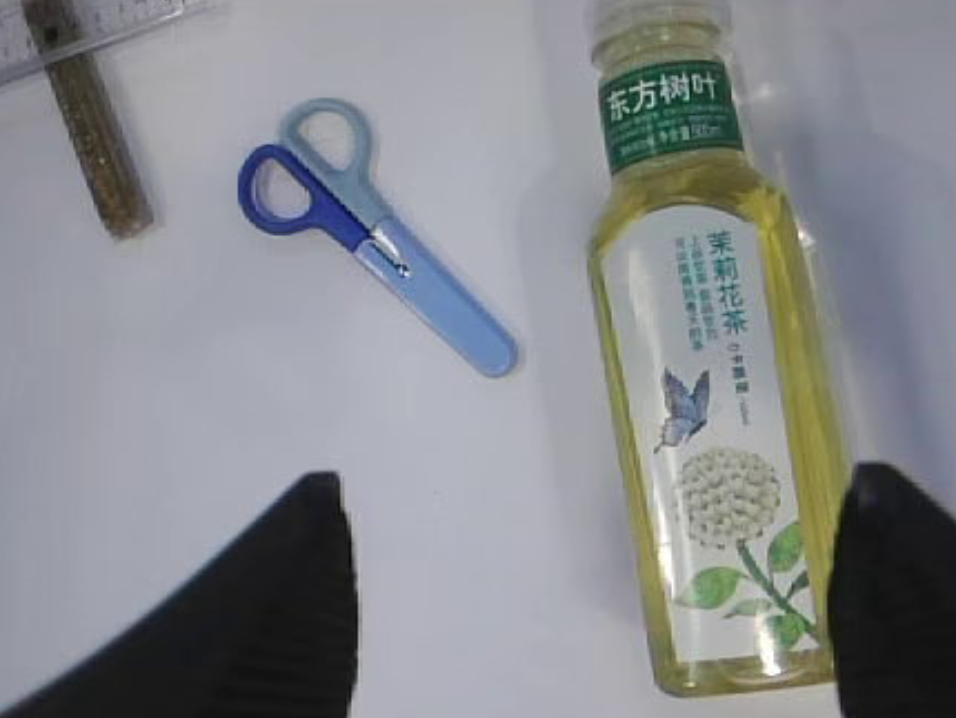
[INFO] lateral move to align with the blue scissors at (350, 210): left by 7.8 centimetres
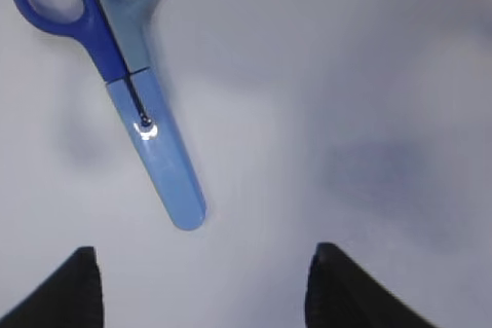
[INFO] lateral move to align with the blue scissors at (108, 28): left by 3.2 centimetres
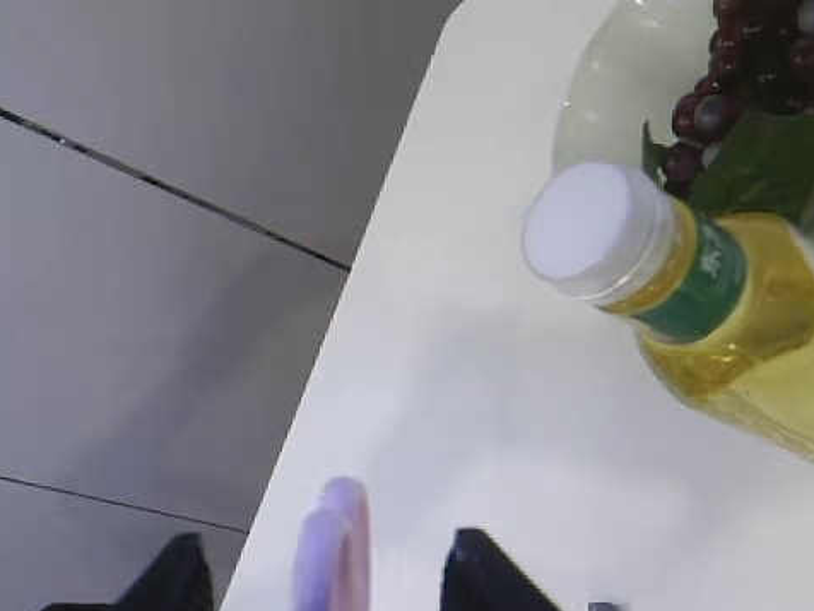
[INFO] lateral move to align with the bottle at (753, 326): right by 14.0 centimetres
